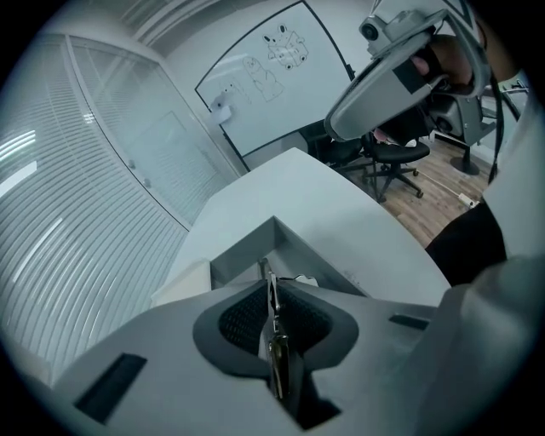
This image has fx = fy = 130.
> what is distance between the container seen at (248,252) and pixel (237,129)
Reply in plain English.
About 1.308 m.
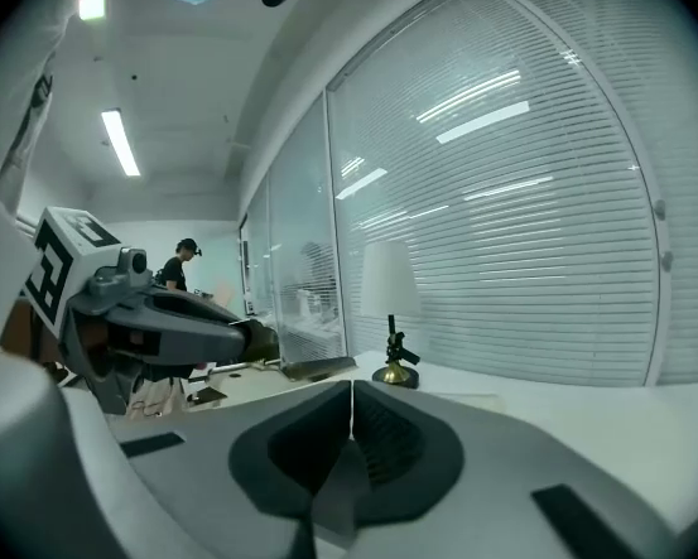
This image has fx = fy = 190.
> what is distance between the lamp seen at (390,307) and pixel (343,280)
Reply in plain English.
About 0.523 m.
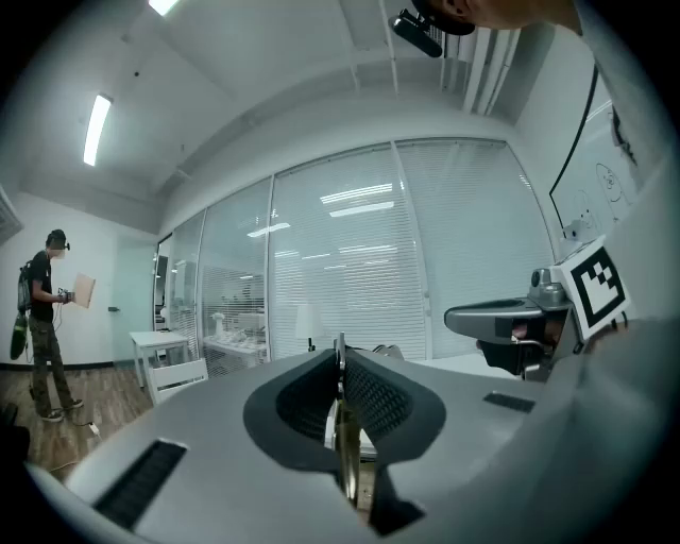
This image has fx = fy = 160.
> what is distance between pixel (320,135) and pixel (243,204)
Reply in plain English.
About 1.045 m.
